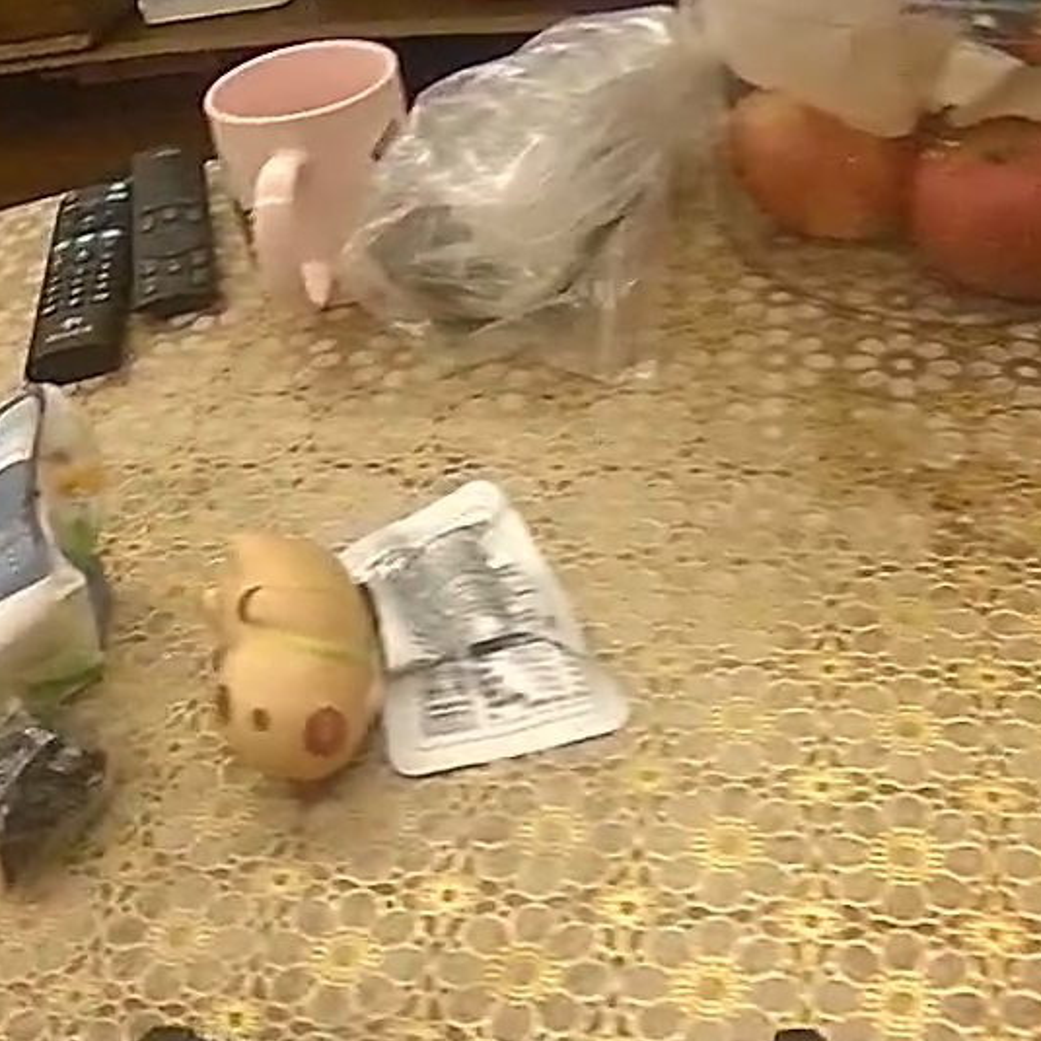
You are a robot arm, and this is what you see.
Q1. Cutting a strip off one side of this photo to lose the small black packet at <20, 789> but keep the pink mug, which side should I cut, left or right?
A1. left

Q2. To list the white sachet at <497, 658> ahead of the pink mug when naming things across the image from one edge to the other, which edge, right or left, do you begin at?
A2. right

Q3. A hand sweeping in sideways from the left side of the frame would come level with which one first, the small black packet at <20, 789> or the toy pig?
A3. the small black packet

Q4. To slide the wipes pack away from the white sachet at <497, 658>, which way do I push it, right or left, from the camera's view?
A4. left

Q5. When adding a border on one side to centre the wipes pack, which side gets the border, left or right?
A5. left

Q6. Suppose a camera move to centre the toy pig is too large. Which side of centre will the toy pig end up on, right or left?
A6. right

